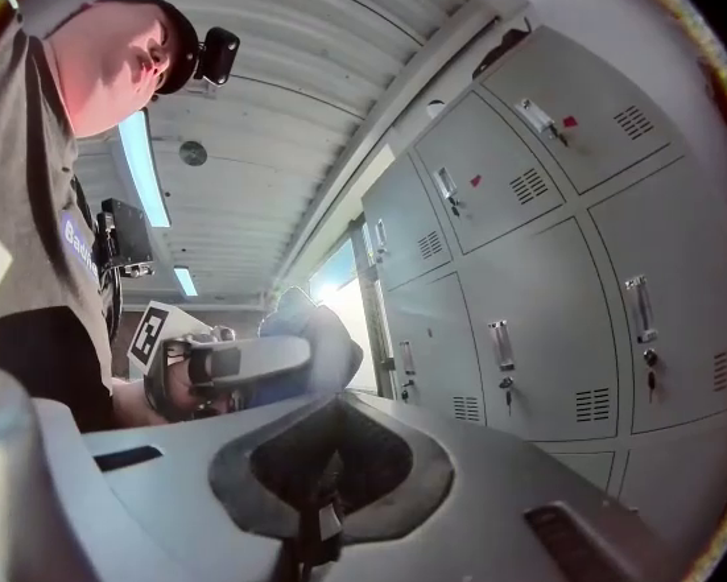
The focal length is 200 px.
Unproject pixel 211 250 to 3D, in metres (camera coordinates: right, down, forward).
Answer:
(-2.176, -0.619, 2.391)

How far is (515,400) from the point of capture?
35.2 centimetres

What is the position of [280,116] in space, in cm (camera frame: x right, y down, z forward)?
(-59.2, -133.8, 116.3)

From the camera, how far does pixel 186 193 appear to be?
144.2 cm

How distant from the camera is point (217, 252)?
2483mm

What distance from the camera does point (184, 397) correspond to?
0.109m

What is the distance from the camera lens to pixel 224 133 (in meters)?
1.112

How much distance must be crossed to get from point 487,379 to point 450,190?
49.1cm

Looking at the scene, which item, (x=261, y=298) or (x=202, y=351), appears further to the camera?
(x=261, y=298)

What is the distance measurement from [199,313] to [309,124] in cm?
412.8

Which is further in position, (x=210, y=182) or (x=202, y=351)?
(x=210, y=182)

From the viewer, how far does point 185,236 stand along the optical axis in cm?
196.7

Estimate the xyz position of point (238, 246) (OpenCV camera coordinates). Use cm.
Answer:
(-177.8, -66.3, 250.1)

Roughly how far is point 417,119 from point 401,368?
150.9 centimetres

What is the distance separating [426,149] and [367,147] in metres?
1.144

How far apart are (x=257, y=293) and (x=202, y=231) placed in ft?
7.410

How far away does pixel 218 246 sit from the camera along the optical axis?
2.359 m

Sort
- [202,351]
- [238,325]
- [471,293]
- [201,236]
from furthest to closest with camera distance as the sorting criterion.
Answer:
1. [238,325]
2. [201,236]
3. [471,293]
4. [202,351]

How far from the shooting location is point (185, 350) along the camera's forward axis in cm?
11.8

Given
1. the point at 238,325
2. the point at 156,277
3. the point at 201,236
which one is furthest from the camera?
the point at 238,325

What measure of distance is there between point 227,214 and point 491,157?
97.12 inches

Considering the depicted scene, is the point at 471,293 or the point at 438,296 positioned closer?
the point at 471,293

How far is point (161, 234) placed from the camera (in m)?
1.730
